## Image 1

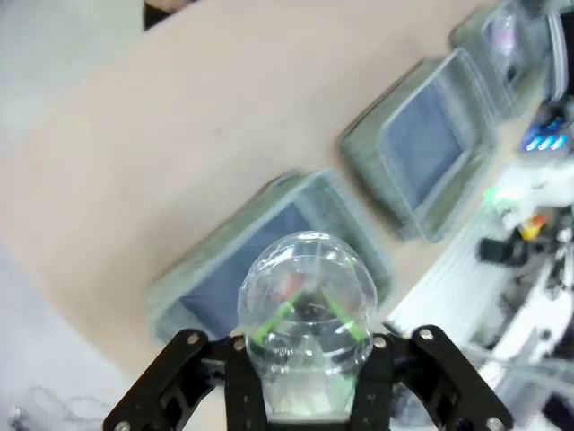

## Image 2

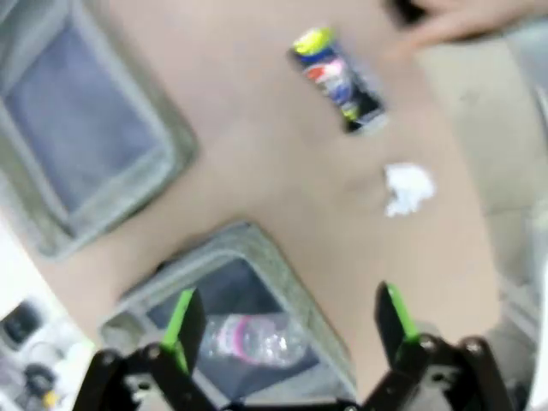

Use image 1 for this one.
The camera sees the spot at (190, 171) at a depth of 0.403 meters.
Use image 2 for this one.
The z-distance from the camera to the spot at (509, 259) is 1.400 meters.
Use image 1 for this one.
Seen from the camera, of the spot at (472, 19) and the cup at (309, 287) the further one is the spot at (472, 19).
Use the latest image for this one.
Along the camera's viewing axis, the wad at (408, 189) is 0.322 meters out.
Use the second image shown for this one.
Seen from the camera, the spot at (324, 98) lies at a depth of 0.327 meters.
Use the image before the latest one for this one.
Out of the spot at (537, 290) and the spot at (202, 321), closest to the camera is the spot at (202, 321).
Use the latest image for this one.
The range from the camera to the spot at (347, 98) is 0.284 meters.
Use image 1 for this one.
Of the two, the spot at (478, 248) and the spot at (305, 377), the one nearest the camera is the spot at (305, 377).
